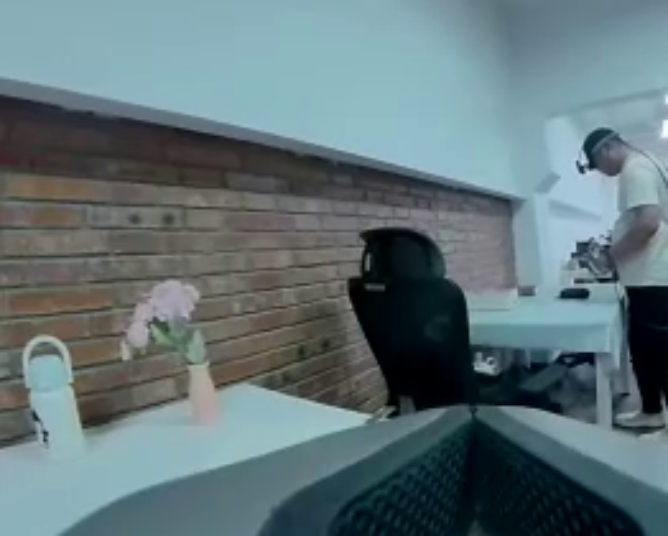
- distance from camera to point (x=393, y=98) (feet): 4.7
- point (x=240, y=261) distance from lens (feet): 3.7
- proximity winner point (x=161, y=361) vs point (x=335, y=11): point (x=161, y=361)
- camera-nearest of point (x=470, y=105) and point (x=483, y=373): point (x=483, y=373)
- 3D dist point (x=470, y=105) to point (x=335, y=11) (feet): 3.4
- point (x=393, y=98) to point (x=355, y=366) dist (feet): 3.4
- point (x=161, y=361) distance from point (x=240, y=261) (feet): 1.1
